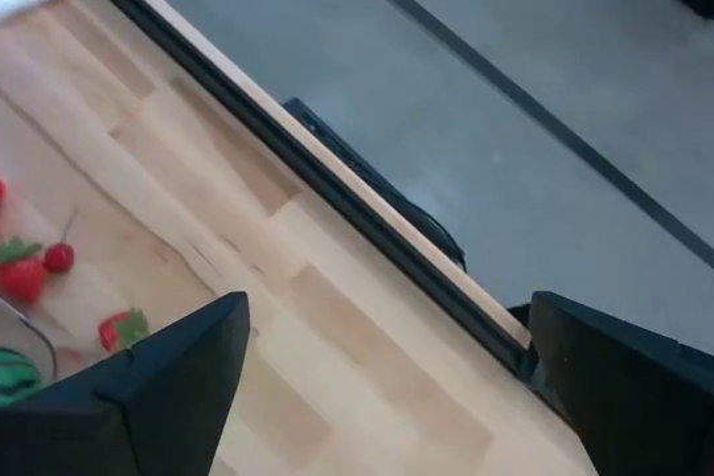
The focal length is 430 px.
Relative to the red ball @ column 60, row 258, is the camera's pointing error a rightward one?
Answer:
yes
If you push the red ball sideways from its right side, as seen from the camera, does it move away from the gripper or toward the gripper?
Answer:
away from the gripper
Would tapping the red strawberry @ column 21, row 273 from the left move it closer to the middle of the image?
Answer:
yes
